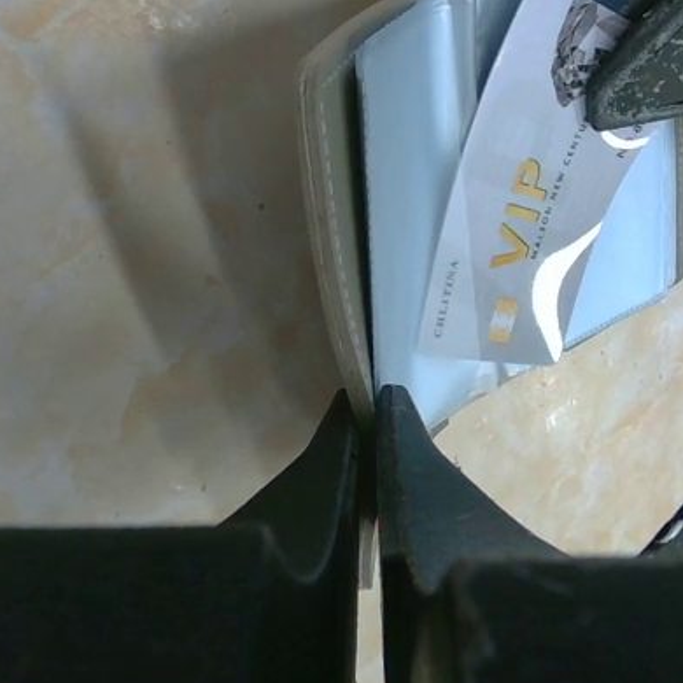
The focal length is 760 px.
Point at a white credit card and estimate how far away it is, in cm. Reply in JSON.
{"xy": [540, 174], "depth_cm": 17.5}
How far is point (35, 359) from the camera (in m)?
0.128
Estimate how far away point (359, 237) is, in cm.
13.8
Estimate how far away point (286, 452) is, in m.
0.167
